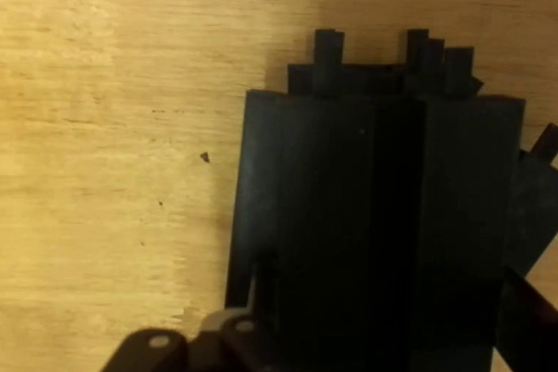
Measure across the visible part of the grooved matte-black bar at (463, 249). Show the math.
Physical size ≈ 2.5 cm
Edges: (418, 246), (503, 253)
Size in the image = sqrt((503 - 418)^2 + (253 - 246)^2) = 85 px
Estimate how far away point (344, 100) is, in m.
0.137
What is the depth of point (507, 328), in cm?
15.1
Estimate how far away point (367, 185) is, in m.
0.142
